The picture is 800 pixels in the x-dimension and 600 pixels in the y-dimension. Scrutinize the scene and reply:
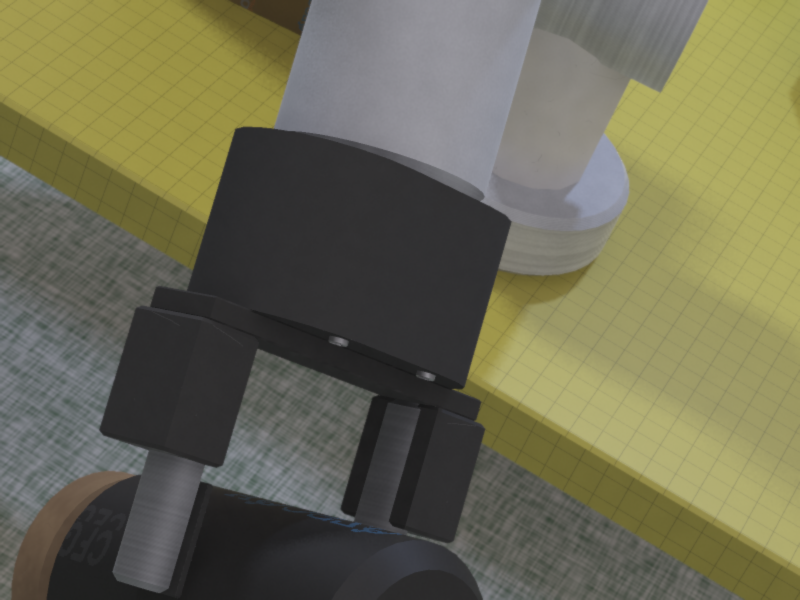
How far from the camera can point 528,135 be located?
3.840 feet

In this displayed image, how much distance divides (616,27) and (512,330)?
14.3 centimetres

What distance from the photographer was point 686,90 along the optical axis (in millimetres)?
1370

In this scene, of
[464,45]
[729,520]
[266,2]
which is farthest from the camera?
[266,2]

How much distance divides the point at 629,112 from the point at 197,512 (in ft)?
2.383

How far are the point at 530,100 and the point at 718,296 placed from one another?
0.488 ft

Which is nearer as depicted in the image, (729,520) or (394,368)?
(394,368)

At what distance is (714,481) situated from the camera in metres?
1.132

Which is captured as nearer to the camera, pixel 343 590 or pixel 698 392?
pixel 343 590

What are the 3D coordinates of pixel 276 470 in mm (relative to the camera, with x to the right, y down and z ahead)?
(-103, 142, 2192)

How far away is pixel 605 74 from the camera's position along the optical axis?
1.153 m

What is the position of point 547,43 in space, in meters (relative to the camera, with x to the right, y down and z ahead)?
(0.064, -0.112, 1.144)

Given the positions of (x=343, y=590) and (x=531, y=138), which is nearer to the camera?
(x=343, y=590)

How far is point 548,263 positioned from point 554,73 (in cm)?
9.2

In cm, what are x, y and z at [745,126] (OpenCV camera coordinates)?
(18.0, -9.0, 136.4)

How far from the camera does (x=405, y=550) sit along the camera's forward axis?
0.625 m

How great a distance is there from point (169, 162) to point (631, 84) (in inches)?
11.64

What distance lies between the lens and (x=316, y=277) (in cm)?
64.2

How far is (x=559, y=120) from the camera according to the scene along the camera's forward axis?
1165 millimetres

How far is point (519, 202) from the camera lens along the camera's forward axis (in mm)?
1176

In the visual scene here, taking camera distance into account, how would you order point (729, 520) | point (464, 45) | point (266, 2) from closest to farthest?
point (464, 45) < point (729, 520) < point (266, 2)

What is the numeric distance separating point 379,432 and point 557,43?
1.532 feet

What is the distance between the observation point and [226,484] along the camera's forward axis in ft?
7.080
